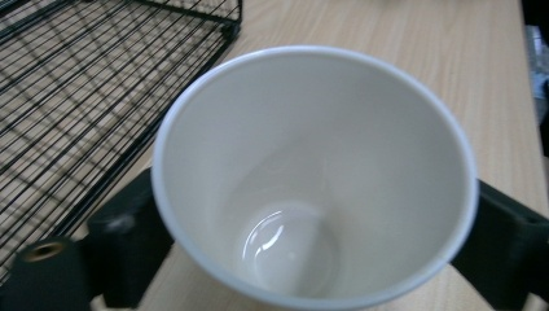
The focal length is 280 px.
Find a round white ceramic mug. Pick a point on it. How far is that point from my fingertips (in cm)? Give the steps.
Where the fingertips would meet: at (298, 174), depth ≈ 11.4 cm
Round white ceramic mug: at (315, 174), depth ≈ 12.0 cm
Ahead = object depth - fingertip depth = 12.0 - 11.4 = 0.6 cm
Right of the fingertips ≈ 0.8 cm
Down from the fingertips ≈ 0.0 cm
Straight-line distance = √(ahead² + right² + down²) = √(0.6² + 0.8² + 0.0²) = 1.0 cm
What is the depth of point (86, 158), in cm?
18.3
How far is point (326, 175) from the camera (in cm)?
11.8
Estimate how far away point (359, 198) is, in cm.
10.3
